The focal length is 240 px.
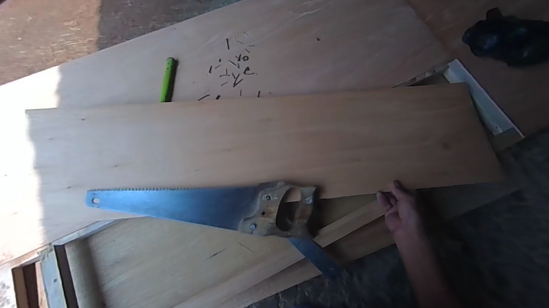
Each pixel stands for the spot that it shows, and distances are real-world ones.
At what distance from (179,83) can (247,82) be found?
18.5 cm

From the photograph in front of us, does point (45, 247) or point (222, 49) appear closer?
point (45, 247)

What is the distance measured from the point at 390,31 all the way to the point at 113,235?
0.922m

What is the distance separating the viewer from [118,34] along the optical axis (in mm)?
809

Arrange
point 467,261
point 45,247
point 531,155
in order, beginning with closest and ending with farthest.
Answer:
point 45,247 < point 467,261 < point 531,155

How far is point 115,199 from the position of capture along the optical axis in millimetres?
550

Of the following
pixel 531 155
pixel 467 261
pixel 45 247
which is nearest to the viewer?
pixel 45 247

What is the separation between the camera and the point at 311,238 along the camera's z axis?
527mm

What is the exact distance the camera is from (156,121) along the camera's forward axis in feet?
1.933

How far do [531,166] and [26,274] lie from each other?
4.293 ft

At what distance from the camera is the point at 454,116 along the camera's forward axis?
2.033ft

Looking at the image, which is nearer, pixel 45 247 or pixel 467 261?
pixel 45 247

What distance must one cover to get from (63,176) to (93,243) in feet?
0.565

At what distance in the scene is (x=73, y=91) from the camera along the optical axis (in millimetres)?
641

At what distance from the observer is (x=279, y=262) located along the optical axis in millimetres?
520

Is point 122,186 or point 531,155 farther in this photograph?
point 531,155

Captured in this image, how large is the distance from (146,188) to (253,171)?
0.252m

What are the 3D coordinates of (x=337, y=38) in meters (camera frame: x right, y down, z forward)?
(0.188, -0.346, 0.713)

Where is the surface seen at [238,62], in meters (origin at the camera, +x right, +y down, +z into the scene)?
(-0.102, -0.261, 0.678)

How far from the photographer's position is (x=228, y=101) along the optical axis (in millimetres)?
605

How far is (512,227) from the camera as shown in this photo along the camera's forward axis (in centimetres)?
63.3

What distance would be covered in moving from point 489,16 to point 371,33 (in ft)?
0.974

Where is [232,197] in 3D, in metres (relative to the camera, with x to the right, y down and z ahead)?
(-0.097, 0.099, 0.543)
